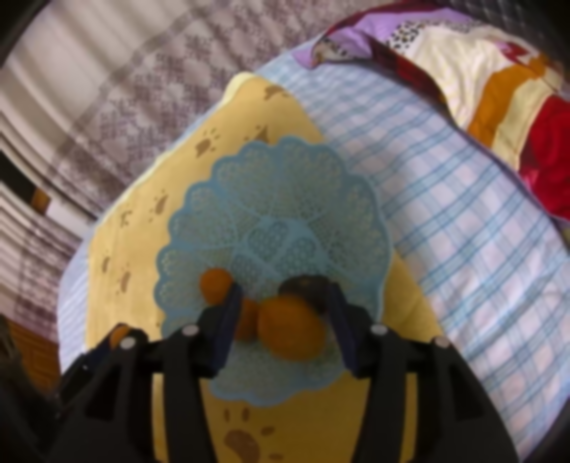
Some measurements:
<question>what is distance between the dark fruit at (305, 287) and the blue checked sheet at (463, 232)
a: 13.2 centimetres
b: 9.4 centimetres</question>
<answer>a: 13.2 centimetres</answer>
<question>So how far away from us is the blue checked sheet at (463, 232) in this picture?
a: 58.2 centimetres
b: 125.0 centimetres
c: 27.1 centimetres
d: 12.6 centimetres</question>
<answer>d: 12.6 centimetres</answer>
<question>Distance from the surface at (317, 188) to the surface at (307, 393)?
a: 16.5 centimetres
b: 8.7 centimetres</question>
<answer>a: 16.5 centimetres</answer>
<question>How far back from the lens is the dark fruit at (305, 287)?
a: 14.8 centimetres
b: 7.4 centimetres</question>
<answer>a: 14.8 centimetres</answer>
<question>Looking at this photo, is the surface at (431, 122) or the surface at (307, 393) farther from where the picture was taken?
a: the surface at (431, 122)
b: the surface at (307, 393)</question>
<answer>a: the surface at (431, 122)</answer>
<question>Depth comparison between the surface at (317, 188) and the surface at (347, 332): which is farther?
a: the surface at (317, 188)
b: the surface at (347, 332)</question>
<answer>a: the surface at (317, 188)</answer>
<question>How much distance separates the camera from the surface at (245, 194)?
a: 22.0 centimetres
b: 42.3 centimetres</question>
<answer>a: 22.0 centimetres</answer>
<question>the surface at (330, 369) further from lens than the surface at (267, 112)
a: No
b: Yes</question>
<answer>a: No</answer>
